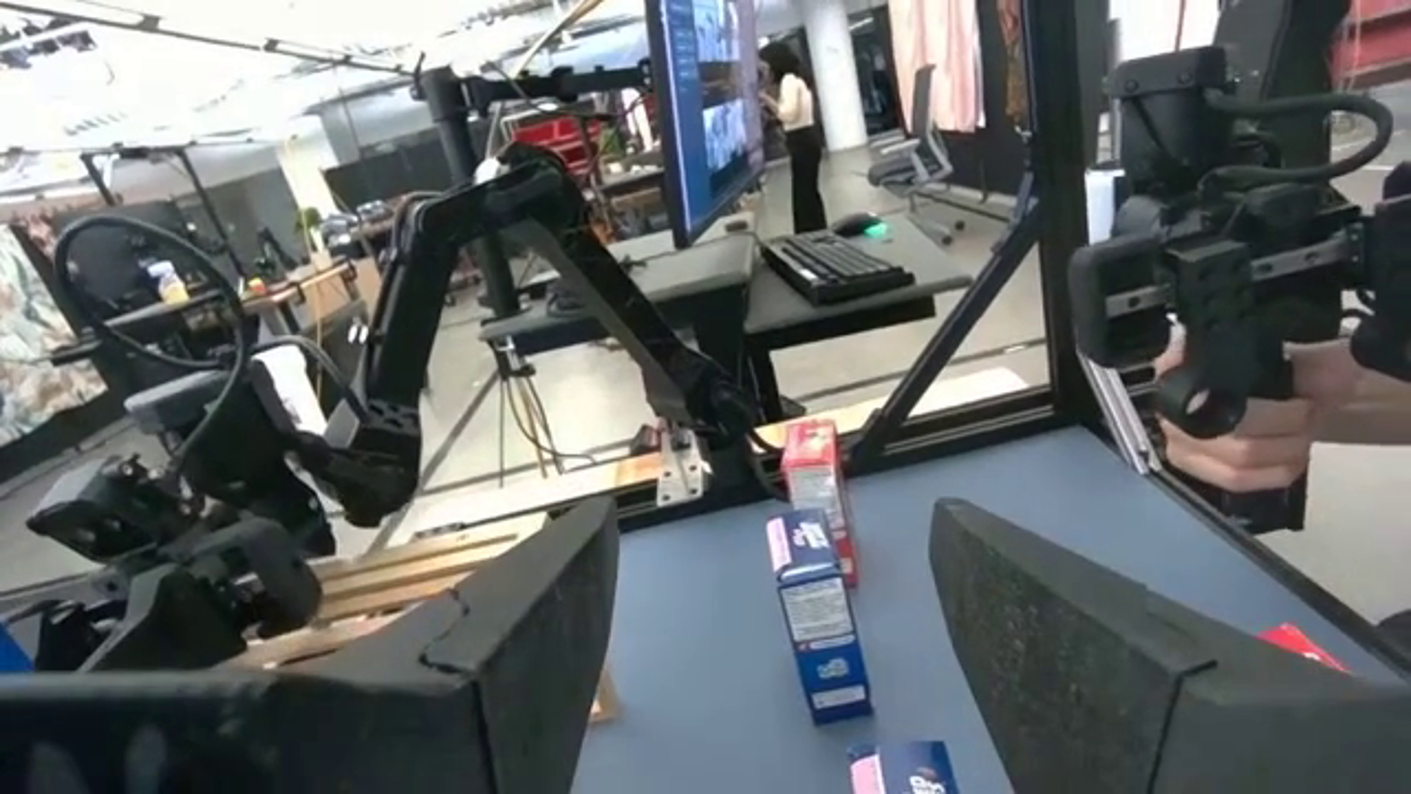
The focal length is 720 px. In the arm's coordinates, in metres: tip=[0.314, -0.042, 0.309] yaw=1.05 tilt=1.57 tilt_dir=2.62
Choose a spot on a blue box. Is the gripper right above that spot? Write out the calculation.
Blue box: at (821, 625)
Where the gripper would land: below the picture
Gap right in the picture ≈ 0.003 m
Gap up in the picture ≈ 0.268 m
Picture right, in the arm's axes = (cos(yaw), sin(yaw)) = (cos(1.05), sin(1.05)) = (0.498, 0.867)
Picture up, in the arm's axes = (-sin(yaw), cos(yaw)) = (-0.867, 0.498)
Move = gap right × picture right + gap up × picture up = 0.003 × (0.498, 0.867) + 0.268 × (-0.867, 0.498) = (-0.231, 0.136) m
Target = tip + move = (0.314, -0.042) + (-0.231, 0.136) = (0.083, 0.094) m
Length of the move = √((-0.231)² + 0.136²) = 0.268 m
Lined up (within 0.02 m)? 0.268 ≥ 0.02, so no
